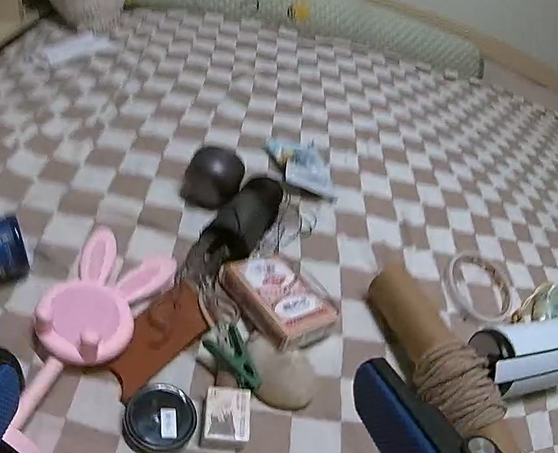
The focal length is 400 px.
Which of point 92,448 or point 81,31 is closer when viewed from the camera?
point 92,448

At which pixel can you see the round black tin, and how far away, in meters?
(155,415), 0.231 meters

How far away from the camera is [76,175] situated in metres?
0.368

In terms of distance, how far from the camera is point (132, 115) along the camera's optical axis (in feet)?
1.527

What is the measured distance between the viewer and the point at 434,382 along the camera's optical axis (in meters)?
0.275

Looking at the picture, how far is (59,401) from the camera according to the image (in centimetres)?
22.3

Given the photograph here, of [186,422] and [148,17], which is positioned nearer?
[186,422]

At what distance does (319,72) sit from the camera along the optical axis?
690 millimetres

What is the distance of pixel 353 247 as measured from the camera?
40.1 cm

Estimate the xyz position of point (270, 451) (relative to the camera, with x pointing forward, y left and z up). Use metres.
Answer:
(0.251, -0.001, -0.156)

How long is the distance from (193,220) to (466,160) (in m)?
0.455

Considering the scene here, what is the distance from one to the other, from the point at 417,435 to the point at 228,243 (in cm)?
26.7

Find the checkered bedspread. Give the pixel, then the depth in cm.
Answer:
(383, 138), 56.6 cm

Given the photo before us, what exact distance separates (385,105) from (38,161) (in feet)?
1.778

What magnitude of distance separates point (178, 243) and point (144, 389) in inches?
5.67

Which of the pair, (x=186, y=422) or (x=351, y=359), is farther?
(x=351, y=359)

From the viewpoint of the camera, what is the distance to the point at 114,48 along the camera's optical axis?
59.5 cm

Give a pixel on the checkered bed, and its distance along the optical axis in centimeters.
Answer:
[416, 138], 59.5 centimeters

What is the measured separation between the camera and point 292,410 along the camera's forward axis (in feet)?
0.911

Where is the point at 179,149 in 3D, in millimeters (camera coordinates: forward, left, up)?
(442, 111, 88)
